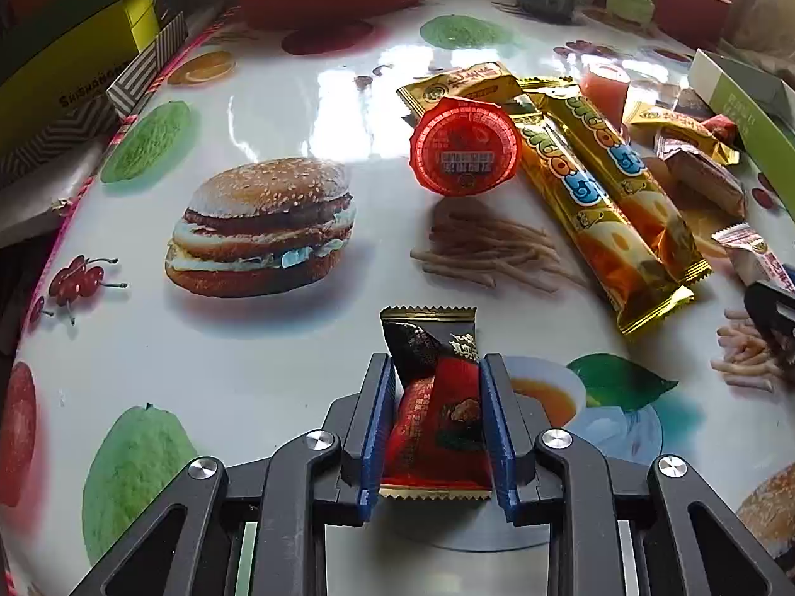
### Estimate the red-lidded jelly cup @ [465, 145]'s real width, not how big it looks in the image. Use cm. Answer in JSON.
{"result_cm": 4.6}

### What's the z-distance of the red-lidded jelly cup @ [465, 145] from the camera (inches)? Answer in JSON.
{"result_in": 6.1}

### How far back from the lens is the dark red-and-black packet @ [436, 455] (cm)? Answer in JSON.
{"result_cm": 10.0}

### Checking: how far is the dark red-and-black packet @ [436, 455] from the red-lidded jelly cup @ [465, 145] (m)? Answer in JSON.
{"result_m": 0.118}

